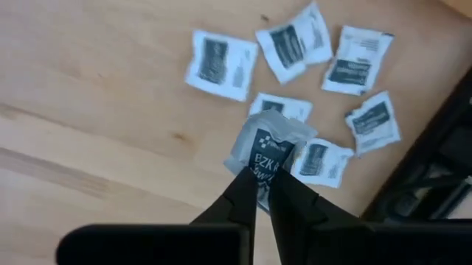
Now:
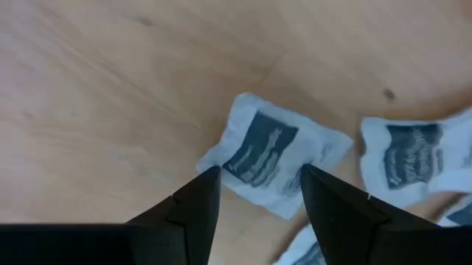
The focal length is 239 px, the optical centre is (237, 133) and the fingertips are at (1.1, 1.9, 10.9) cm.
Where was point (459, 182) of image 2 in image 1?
[321, 55]
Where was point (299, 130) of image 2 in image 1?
[229, 44]
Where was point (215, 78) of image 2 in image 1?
[178, 27]
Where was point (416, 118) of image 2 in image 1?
[279, 23]
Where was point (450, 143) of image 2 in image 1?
[303, 33]
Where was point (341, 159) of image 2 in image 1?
[255, 57]
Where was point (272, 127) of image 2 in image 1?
[213, 45]
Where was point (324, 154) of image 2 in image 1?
[247, 57]
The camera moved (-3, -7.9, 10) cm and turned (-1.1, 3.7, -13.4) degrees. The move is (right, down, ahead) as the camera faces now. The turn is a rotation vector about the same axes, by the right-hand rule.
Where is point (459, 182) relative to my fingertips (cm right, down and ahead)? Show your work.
Match in image 1: (321, 55)
Lens distortion: small
With the camera's turn undone = (321, 55) rotated by (1.1, -3.7, 13.4) degrees = (320, 71)
Parallax in x = 320 - 459 = -139 px
Pixels from centre = 320 - 237 = 83 px
Depth = (focal length · move right - pixels from centre · move ahead) / parallax = (239 · (-3) - 83 · 10) / (-139) = (-717 - 830) / (-139) = -1547 / (-139) = 11.1 cm
Right of the camera = (x - centre x) · depth / focal length = (459 - 237) · 11.1 / 239 = 10.3 cm
Down from the camera = (y - centre y) · depth / focal length = (182 - 133) · 11.1 / 239 = 2.3 cm
Offset = (right, down, depth) - fingertips = (10.3, 2.3, 11.1) - (1.1, 1.9, 10.9) = (9.2, 0.4, 0.2) cm
Is that point where the fingertips would close? no
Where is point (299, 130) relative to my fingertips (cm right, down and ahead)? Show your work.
Match in image 1: (229, 44)
Lens distortion: small
With the camera's turn undone = (229, 44) rotated by (1.1, -3.7, 13.4) degrees = (235, 37)
Parallax in y = 37 - 130 = -93 px
Pixels from centre = 37 - 133 = -96 px
Depth = (focal length · move down - pixels from centre · move ahead) / parallax = (239 · (-7.9) - (-96) · 10) / (-93) = (-1888.1 - (-960)) / (-93) = -928.1 / (-93) = 10.0 cm
Right of the camera = (x - centre x) · depth / focal length = (299 - 237) · 10.0 / 239 = 2.6 cm
Down from the camera = (y - centre y) · depth / focal length = (130 - 133) · 10.0 / 239 = -0.1 cm
Offset = (right, down, depth) - fingertips = (2.6, -0.1, 10.0) - (1.1, 1.9, 10.9) = (1.5, -2.0, -0.9) cm
Is that point where the fingertips would close? no
